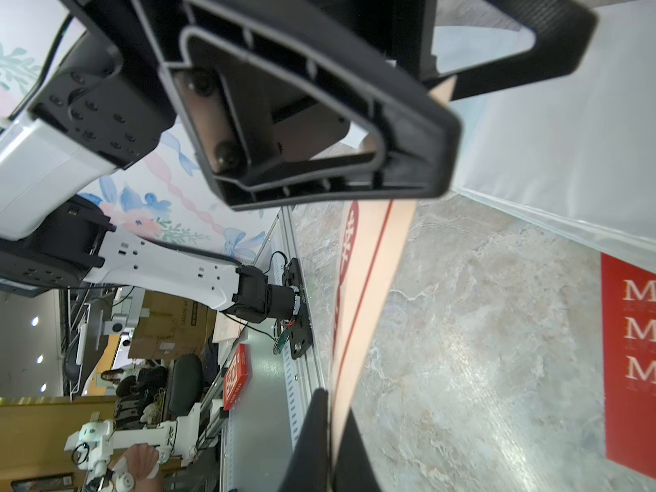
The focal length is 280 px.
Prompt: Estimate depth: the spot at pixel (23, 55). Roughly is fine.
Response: 47 cm.

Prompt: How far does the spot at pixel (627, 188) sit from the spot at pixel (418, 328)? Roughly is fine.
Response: 20 cm.

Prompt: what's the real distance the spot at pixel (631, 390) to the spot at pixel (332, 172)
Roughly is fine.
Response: 23 cm.

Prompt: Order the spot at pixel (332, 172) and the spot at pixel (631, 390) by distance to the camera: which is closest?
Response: The spot at pixel (332, 172).

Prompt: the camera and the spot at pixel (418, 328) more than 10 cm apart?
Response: Yes.

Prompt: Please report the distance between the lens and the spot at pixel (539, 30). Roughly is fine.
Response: 9 cm.

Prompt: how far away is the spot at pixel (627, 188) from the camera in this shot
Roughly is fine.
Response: 18 cm.

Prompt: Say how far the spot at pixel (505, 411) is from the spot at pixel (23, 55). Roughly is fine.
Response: 81 cm.

